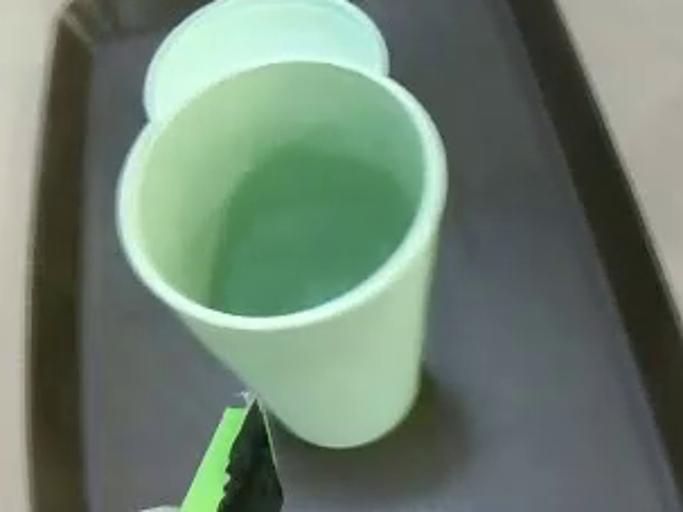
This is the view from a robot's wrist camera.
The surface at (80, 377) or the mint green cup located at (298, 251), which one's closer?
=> Closer: the mint green cup located at (298, 251)
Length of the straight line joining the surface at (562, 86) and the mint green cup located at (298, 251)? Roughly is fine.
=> They're about 17 centimetres apart.
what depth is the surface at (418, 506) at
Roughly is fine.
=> I'd estimate 33 centimetres.
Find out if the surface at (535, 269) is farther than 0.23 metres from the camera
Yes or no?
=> Yes
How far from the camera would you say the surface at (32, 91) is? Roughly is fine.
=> Approximately 47 centimetres.
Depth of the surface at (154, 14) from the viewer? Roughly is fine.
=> Approximately 47 centimetres.
